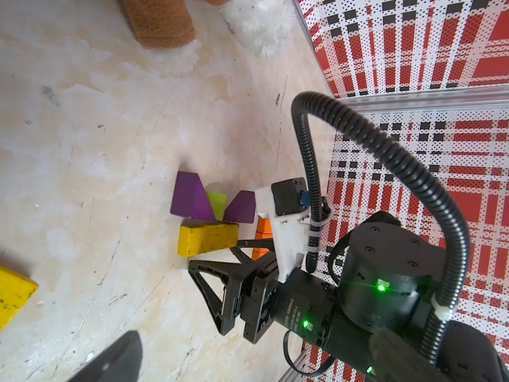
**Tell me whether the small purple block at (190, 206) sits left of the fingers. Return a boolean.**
true

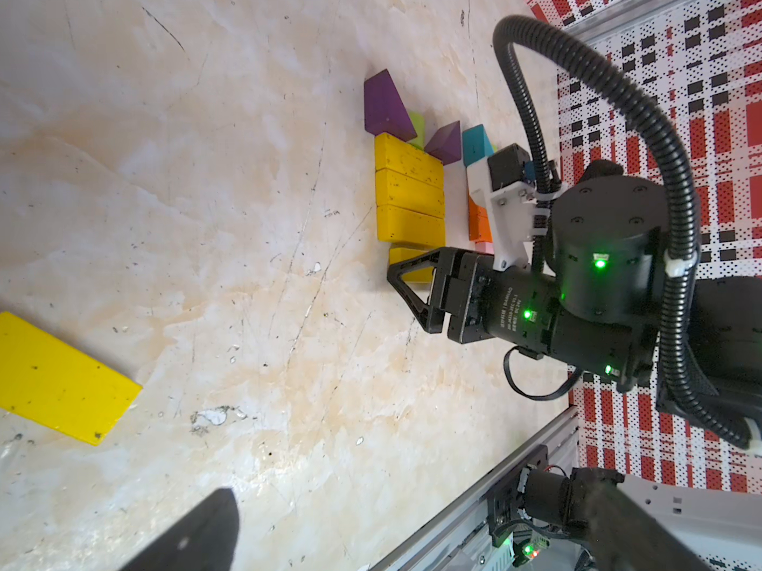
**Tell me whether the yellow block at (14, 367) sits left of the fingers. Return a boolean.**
true

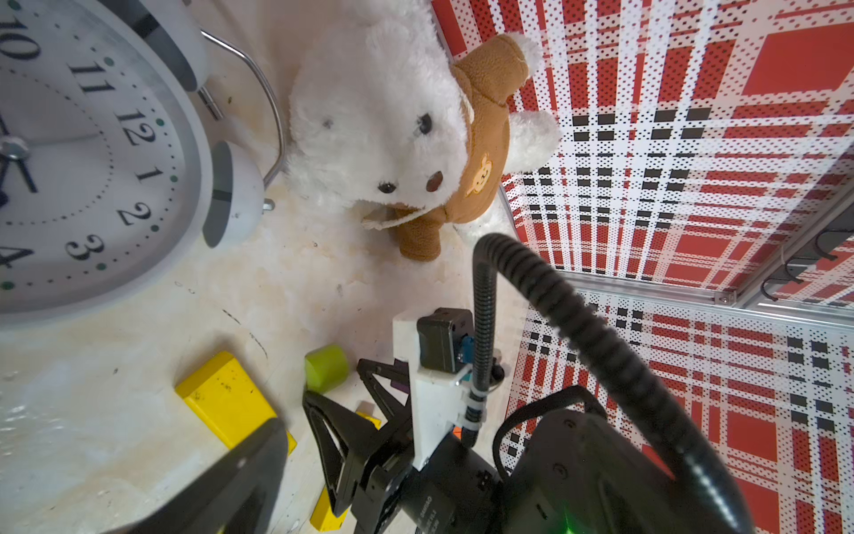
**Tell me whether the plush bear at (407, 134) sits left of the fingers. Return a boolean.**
true

